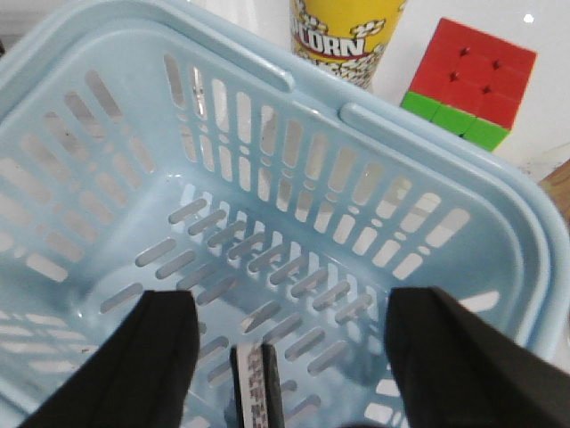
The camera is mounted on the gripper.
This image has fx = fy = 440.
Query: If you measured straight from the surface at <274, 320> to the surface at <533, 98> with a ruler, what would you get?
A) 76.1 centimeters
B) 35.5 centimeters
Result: B
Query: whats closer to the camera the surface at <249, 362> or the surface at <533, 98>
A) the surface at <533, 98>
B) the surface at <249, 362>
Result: B
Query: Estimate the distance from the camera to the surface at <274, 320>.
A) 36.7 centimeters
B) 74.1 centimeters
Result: A
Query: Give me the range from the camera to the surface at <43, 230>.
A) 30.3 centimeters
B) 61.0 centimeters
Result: A
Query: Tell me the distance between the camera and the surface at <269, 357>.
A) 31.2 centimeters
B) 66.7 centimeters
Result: A
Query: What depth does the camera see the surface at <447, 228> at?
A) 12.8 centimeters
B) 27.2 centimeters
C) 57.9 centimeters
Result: B
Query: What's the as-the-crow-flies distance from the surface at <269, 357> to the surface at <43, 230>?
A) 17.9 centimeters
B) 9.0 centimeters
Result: A
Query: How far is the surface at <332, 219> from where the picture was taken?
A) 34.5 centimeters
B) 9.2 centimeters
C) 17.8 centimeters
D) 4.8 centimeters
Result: A
